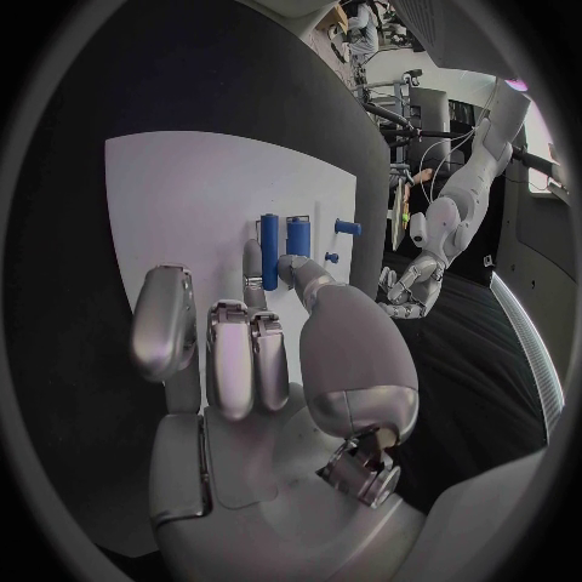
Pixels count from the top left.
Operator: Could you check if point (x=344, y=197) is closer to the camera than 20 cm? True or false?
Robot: False.
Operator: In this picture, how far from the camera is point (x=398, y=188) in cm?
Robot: 111.8 cm.
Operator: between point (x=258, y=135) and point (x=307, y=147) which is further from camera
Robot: Point (x=307, y=147).
